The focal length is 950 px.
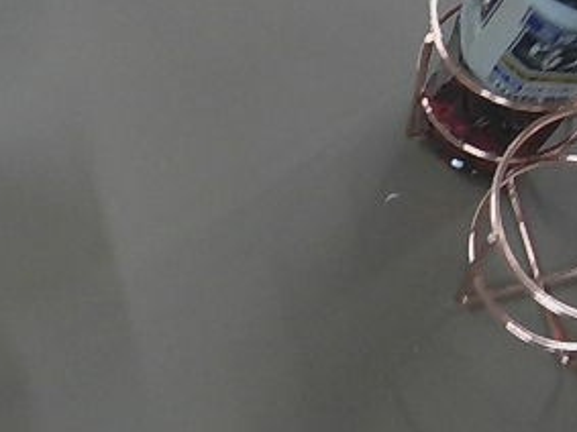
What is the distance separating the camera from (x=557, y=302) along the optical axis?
1.417ft

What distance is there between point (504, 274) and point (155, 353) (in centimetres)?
17.3

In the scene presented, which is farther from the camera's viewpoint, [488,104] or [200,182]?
[200,182]

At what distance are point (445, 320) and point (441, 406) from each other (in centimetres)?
4.1

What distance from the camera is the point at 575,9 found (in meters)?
0.328

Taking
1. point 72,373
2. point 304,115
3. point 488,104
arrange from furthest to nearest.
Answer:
point 304,115, point 72,373, point 488,104

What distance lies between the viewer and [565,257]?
46.0 cm

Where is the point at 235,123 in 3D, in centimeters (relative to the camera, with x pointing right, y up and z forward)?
(-2.7, 4.8, 48.6)

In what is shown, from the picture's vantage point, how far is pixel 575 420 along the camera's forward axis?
43.8 centimetres

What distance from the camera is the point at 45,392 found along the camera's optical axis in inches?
17.82

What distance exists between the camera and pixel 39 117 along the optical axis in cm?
49.2

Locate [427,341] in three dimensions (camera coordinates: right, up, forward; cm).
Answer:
(6.6, -6.0, 45.1)

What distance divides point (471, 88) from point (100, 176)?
0.631ft

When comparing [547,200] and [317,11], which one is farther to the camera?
[317,11]

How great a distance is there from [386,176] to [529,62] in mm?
128

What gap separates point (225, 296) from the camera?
18.18 inches

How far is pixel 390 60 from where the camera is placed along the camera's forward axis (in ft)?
1.615

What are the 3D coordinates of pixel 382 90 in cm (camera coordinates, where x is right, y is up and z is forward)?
(4.8, 6.5, 48.8)

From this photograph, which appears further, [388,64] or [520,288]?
[388,64]

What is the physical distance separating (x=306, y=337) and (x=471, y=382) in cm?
8.1

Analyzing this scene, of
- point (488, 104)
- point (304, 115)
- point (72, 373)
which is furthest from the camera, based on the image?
point (304, 115)

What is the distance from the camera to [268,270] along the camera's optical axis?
464 millimetres

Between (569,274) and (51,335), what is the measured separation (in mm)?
251
